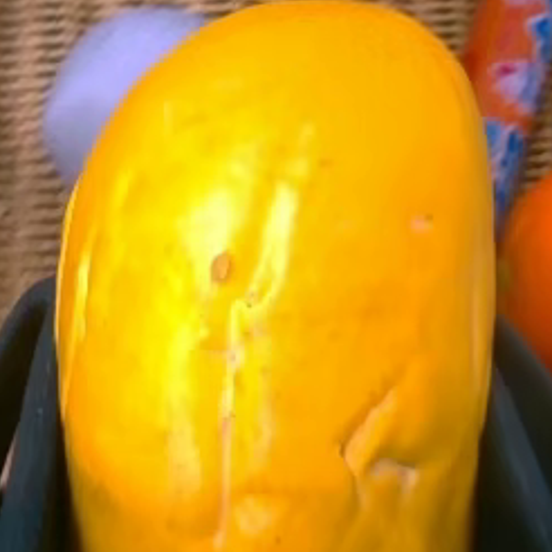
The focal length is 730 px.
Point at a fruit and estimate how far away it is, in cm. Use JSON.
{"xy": [265, 346], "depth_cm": 8.2}
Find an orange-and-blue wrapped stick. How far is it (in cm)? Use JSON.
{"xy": [519, 43], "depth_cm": 23.7}
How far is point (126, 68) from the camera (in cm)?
19.6
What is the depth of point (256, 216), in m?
0.085
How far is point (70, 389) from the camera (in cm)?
9.4
